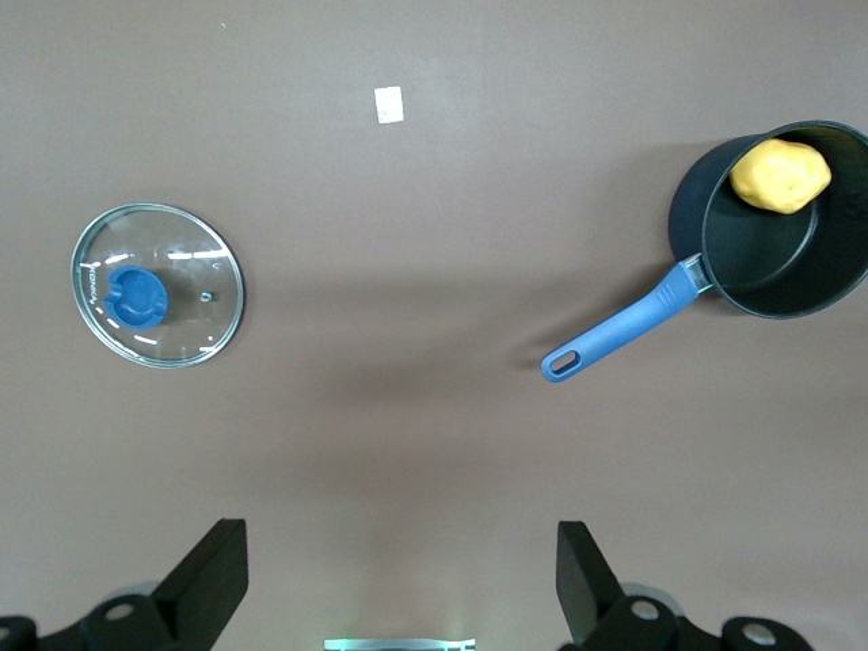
In the camera picture, the vertical way to aim at the small white tag at pixel (389, 105) is up.
Measured left/right from the fingertips, the small white tag at pixel (389, 105) sits 4 cm to the left.
From the viewpoint of this photo, the small white tag at pixel (389, 105) is 50 cm away.
